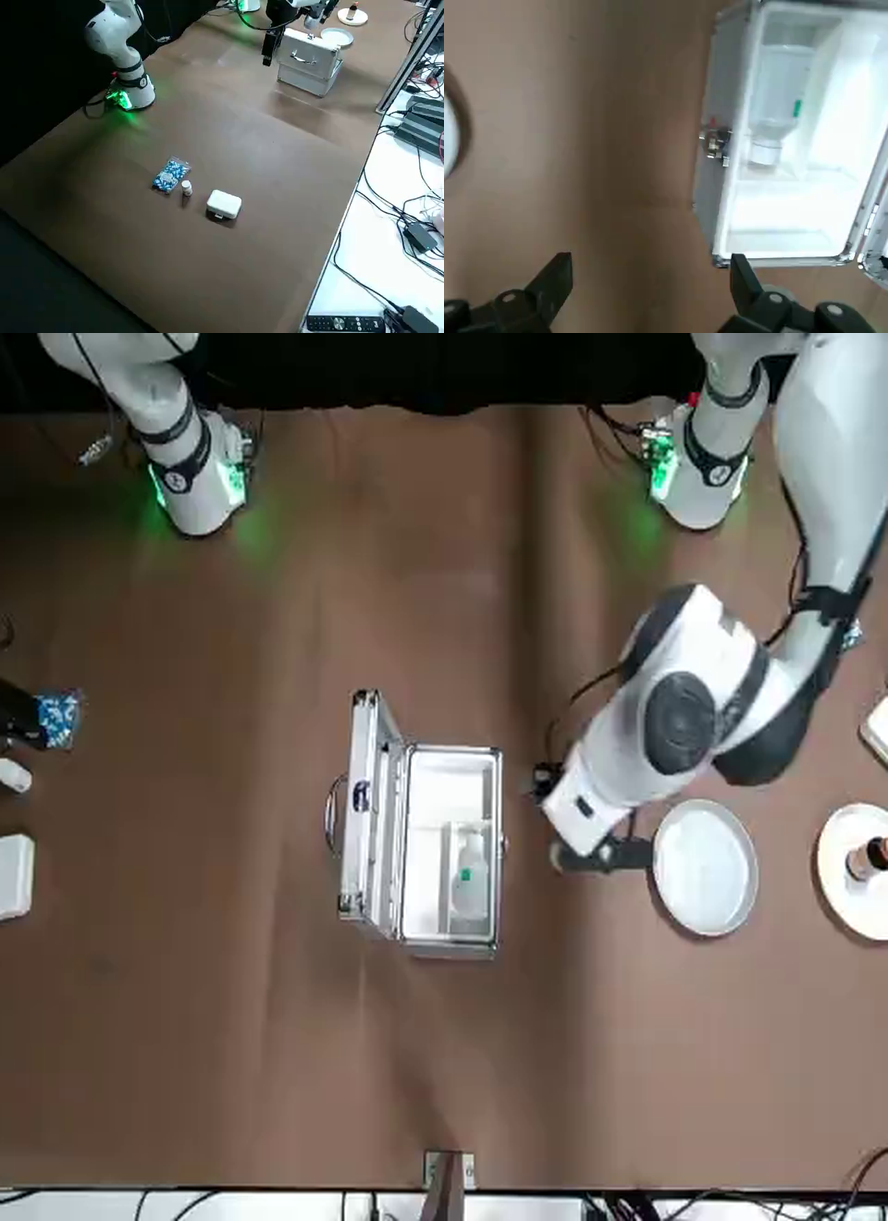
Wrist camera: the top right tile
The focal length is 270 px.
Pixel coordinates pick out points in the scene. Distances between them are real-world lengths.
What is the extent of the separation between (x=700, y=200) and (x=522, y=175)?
0.750 feet

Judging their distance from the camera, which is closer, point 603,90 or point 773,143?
point 773,143

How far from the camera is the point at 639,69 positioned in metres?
0.313

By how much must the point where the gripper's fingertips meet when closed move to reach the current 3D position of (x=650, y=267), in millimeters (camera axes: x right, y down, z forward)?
(-18, 100, 260)

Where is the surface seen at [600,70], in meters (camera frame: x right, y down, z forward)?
(-0.077, -0.115, 0.309)

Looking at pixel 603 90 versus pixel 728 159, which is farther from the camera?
pixel 603 90

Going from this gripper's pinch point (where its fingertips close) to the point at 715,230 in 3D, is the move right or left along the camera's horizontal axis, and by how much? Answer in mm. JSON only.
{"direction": "right", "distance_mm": 58}

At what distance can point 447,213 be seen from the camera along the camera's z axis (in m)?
0.348

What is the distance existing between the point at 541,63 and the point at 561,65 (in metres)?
0.021

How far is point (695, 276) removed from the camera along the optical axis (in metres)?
0.432

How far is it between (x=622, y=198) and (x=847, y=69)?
295 millimetres

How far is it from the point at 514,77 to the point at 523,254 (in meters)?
0.242

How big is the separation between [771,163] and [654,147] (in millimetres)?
153

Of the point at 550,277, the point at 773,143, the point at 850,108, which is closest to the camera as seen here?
the point at 550,277

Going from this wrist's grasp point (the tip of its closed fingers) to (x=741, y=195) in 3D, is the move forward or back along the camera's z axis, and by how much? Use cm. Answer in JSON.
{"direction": "forward", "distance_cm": 13.8}

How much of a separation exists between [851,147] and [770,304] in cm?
26.0

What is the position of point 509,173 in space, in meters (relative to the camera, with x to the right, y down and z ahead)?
(-0.199, 0.003, 0.338)

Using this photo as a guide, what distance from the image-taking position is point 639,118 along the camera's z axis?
33.4 cm

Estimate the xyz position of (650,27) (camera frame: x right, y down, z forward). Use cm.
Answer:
(-1.9, -16.0, 29.9)

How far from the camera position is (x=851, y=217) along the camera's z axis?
0.934 feet

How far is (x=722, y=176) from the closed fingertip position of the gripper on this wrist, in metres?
0.135

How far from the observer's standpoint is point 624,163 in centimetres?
35.2

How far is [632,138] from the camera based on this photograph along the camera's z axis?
0.341 meters

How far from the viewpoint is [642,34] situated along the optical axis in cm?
30.1

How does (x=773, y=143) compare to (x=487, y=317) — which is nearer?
(x=487, y=317)

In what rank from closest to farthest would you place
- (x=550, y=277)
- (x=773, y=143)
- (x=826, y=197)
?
(x=550, y=277), (x=773, y=143), (x=826, y=197)

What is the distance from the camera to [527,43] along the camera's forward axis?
291mm
